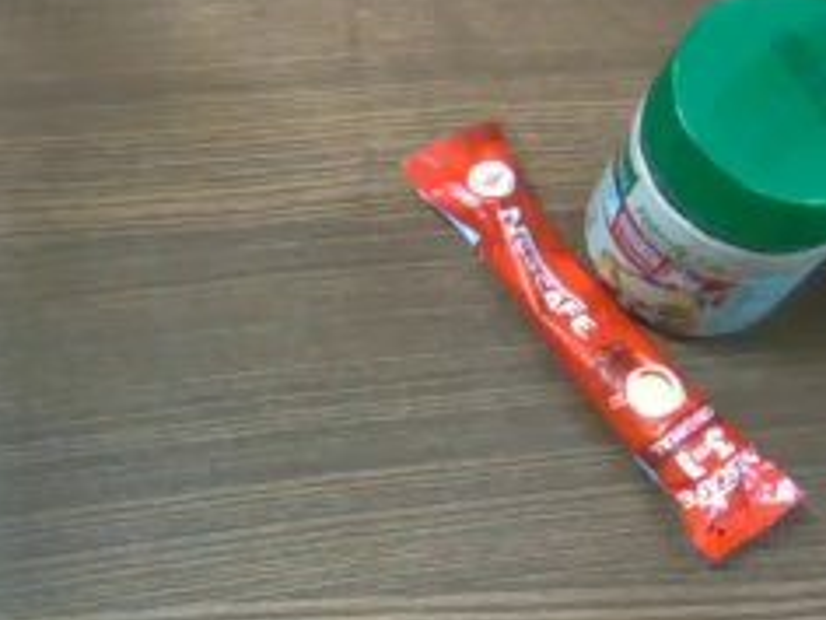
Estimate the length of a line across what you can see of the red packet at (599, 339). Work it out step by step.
Physical size ≈ 15.4 cm
Edge pixels: (435, 142), (758, 529)
Size in pixels = √((758 - 435)² + (529 - 142)²) = 504 px
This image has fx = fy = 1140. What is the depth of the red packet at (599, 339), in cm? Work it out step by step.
Distance = focal length × physical size / size in pixels = 1140 × 15.4 / 504 = 34.8 cm
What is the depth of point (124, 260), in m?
0.355
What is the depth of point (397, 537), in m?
0.329
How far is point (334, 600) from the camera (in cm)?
32.3
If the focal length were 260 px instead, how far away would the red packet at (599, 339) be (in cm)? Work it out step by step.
Distance = focal length × physical size / size in pixels = 260 × 15.4 / 504 = 7.9 cm
